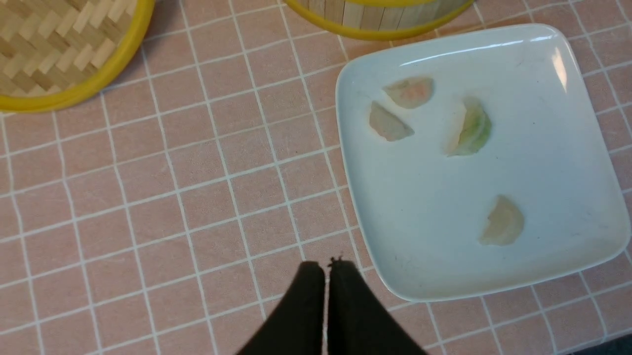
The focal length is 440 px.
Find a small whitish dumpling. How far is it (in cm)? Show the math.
Location: (391, 128)
Edges: (370, 113), (404, 137)
Size in pixels = sqrt((404 - 370)**2 + (137 - 113)**2) = 42 px
True size ~ 3.9 cm
Depth = focal length * true size / size in pixels = 440 * 3.9 / 42 = 40.9 cm
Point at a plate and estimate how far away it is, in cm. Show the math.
Location: (424, 194)
Edges: (447, 37), (510, 288)
Size in pixels = sqrt((510 - 447)**2 + (288 - 37)**2) = 259 px
True size ~ 24.0 cm
Depth = focal length * true size / size in pixels = 440 * 24.0 / 259 = 40.8 cm
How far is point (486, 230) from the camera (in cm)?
40.7
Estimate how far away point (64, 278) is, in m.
0.395
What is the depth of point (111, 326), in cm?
38.9
